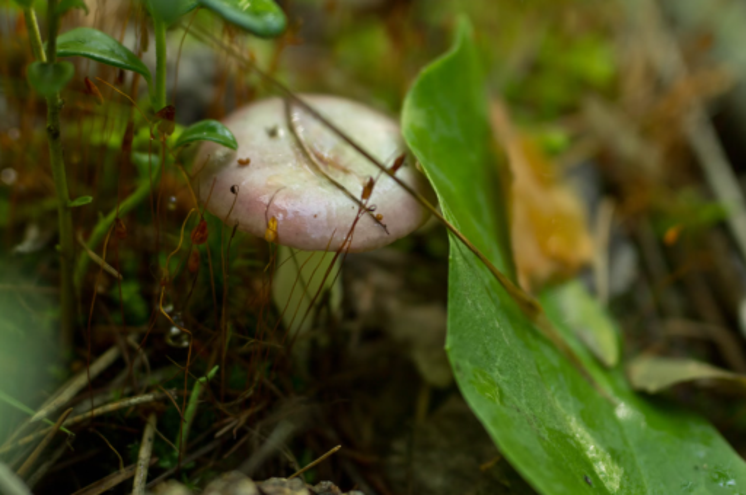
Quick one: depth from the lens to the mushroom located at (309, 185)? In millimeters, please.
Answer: 110
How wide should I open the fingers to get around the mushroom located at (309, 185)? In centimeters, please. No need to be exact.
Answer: 4
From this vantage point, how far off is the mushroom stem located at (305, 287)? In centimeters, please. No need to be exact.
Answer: 12
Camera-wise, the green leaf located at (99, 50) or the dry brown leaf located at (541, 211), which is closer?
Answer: green leaf
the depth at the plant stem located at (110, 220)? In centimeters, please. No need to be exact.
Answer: 12
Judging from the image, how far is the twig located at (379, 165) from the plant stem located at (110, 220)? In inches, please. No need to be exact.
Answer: 2
